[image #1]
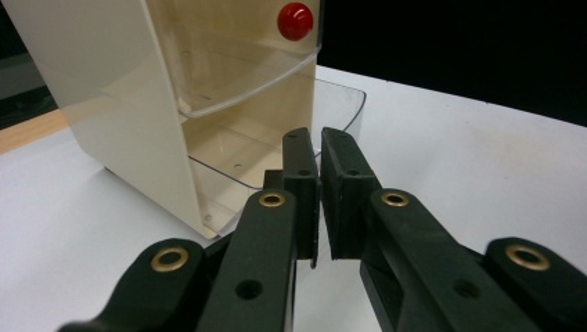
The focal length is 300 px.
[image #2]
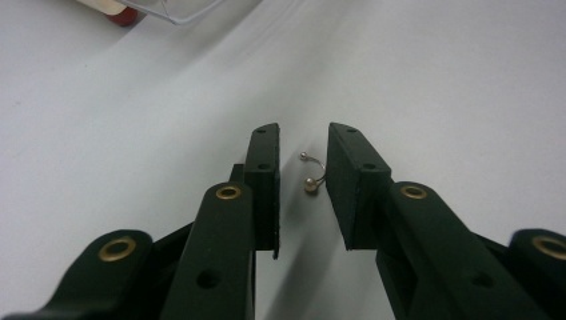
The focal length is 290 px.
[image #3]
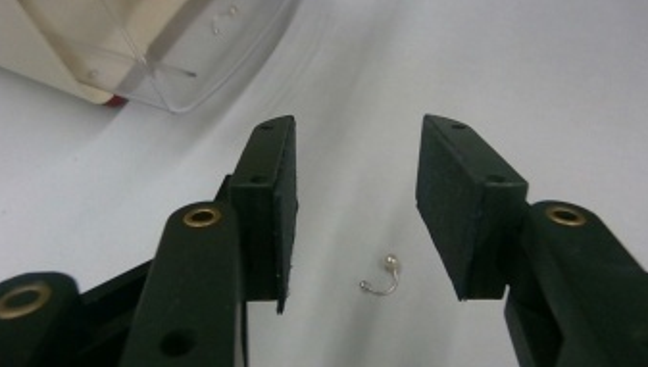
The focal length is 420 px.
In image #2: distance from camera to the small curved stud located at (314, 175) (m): 0.11
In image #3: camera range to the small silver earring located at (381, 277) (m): 0.14
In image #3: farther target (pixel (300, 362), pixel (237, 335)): pixel (300, 362)
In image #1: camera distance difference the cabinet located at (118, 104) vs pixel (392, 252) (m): 0.10
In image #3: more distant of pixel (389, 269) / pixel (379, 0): pixel (379, 0)
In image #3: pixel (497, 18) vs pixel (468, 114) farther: pixel (497, 18)
